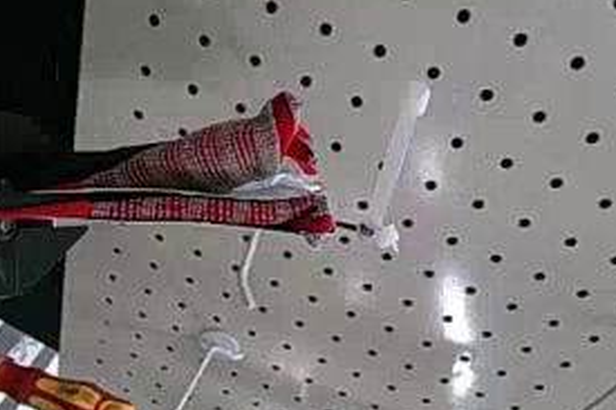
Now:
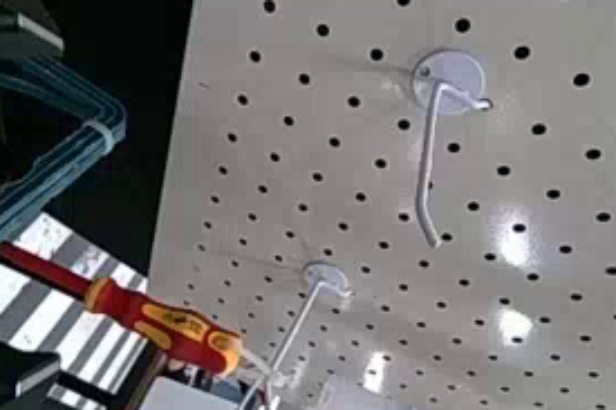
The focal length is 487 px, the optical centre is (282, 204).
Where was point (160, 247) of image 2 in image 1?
[67, 325]
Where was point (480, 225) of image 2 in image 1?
[337, 286]
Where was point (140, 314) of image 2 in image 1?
[34, 389]
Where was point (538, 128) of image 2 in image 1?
[363, 204]
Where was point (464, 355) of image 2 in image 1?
[351, 406]
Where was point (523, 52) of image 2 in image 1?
[336, 147]
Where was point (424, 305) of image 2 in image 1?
[307, 362]
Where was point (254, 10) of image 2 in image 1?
[126, 118]
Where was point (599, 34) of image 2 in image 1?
[387, 133]
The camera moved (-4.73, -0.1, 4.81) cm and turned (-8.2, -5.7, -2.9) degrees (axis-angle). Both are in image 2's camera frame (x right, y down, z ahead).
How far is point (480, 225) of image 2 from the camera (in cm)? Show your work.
Match in image 1: (337, 286)
Lens distortion: small
With the camera's turn undone = (337, 286) rotated by (8.2, 5.7, 2.9) degrees = (383, 220)
Parallax in x = 383 - 480 = -97 px
Pixels from centre = 383 - 282 = 101 px
Depth = (focal length * move right - pixels from centre * move ahead) / parallax = (487 * (-4.73) - 101 * 4.81) / (-97) = (-2303.51 - 485.81) / (-97) = -2789.32 / (-97) = 28.8 cm
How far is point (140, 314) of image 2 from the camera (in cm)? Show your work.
Match in image 1: (34, 389)
Lens distortion: small
With the camera's turn undone = (34, 389) rotated by (8.2, 5.7, 2.9) degrees = (94, 296)
Parallax in x = 94 - 140 = -46 px
Pixels from centre = 94 - 282 = -188 px
Depth = (focal length * move right - pixels from centre * move ahead) / parallax = (487 * (-4.73) - (-188) * 4.81) / (-46) = (-2303.51 - (-904.28)) / (-46) = -1399.23 / (-46) = 30.4 cm
